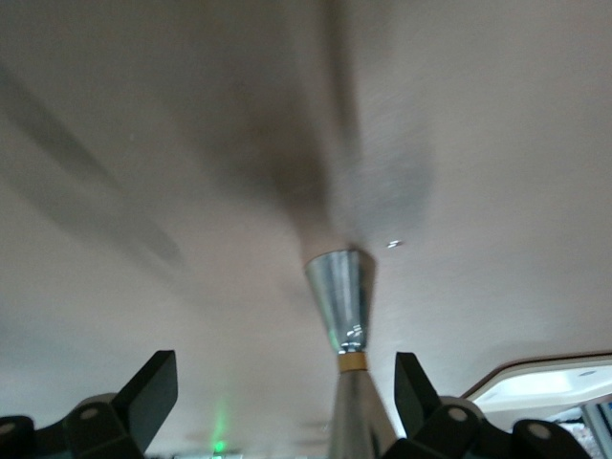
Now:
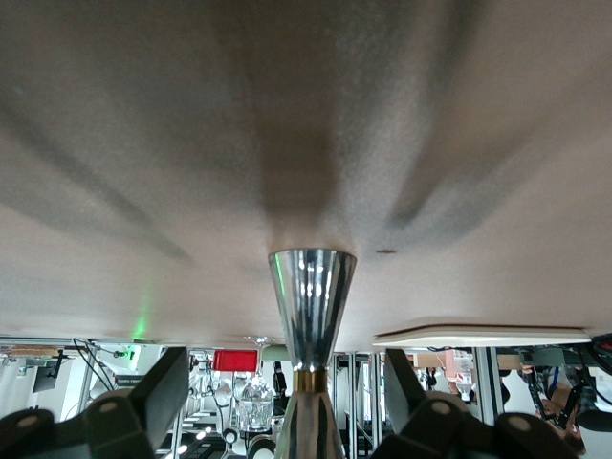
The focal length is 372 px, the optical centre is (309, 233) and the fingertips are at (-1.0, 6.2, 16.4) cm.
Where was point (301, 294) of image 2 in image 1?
[331, 288]
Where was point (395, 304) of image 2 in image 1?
[446, 329]
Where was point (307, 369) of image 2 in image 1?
[347, 351]
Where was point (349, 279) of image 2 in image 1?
[372, 279]
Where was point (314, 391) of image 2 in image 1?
[358, 369]
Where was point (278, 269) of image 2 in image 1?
[312, 276]
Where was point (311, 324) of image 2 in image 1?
[342, 311]
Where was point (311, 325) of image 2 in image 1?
[342, 312]
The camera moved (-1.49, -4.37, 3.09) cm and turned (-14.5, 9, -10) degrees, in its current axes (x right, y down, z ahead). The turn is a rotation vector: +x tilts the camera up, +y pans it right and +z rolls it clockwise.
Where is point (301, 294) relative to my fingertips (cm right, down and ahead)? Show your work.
Same point in image 1: (331, 288)
Lens distortion: small
Corrected for the turn = (331, 288) rotated by (14.5, -9, 10) degrees = (271, 191)
Shift in y = 191 - 294 = -103 px
Pixels from centre = 191 - 233 = -42 px
Depth = (focal length * move down - pixels from centre * move ahead) / shift = (372 * (-4.37) - (-42) * 3.09) / (-103) = (-1625.64 - (-129.78)) / (-103) = -1495.86 / (-103) = 14.5 cm
Right of the camera = (x - centre x) * depth / focal length = (301 - 309) * 14.5 / 372 = -0.3 cm
Down from the camera = (y - centre y) * depth / focal length = (294 - 233) * 14.5 / 372 = 2.4 cm
Offset = (right, down, depth) - fingertips = (-0.3, 2.4, 14.5) - (-1.0, 6.2, 16.4) = (0.7, -3.8, -1.9) cm
Between the fingers? no
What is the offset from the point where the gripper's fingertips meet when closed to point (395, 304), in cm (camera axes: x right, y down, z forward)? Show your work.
Same point in image 1: (446, 329)
Lens distortion: small
Corrected for the turn = (446, 329) rotated by (14.5, -9, 10) degrees = (370, 247)
Shift in y = 247 - 304 = -57 px
Pixels from centre = 247 - 233 = 14 px
Depth = (focal length * move down - pixels from centre * move ahead) / shift = (372 * (-4.37) - 14 * 3.09) / (-57) = (-1625.64 - 43.26) / (-57) = -1668.9 / (-57) = 29.3 cm
Right of the camera = (x - centre x) * depth / focal length = (395 - 309) * 29.3 / 372 = 6.8 cm
Down from the camera = (y - centre y) * depth / focal length = (304 - 233) * 29.3 / 372 = 5.6 cm
Offset = (right, down, depth) - fingertips = (6.8, 5.6, 29.3) - (-1.0, 6.2, 16.4) = (7.8, -0.6, 12.9) cm
Between the fingers? no
